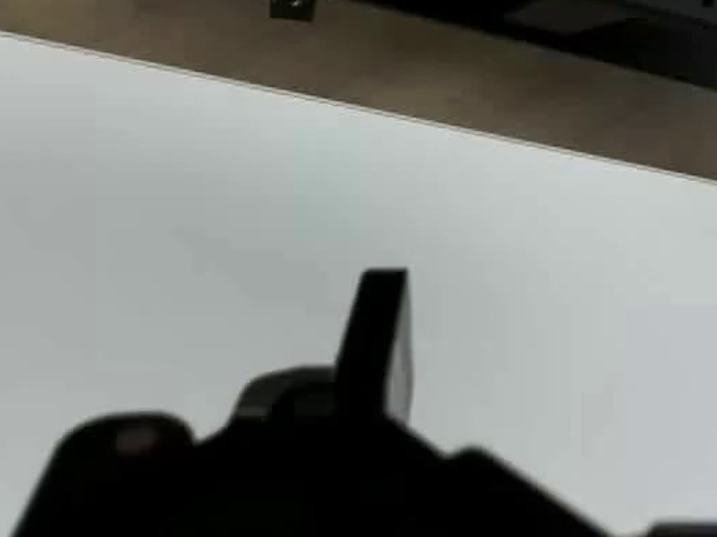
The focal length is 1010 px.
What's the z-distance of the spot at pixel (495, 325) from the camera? 52cm
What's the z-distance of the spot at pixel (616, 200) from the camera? 51cm
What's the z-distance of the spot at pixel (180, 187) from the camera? 51cm
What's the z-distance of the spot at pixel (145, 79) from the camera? 50cm
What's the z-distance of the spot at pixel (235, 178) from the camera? 51cm
